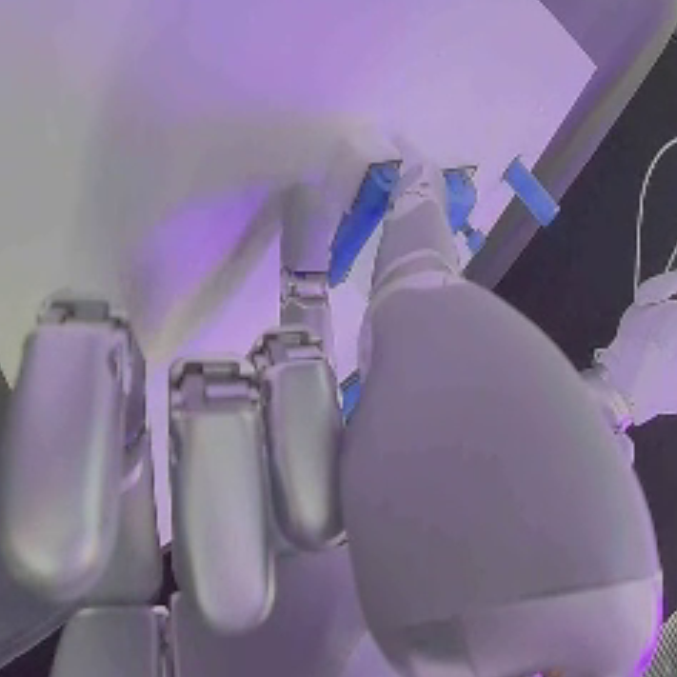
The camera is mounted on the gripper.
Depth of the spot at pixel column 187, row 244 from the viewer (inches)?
~4.1in.
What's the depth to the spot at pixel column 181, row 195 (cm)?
~9.1cm.
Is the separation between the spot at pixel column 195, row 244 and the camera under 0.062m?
No.
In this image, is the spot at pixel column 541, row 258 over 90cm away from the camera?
No.
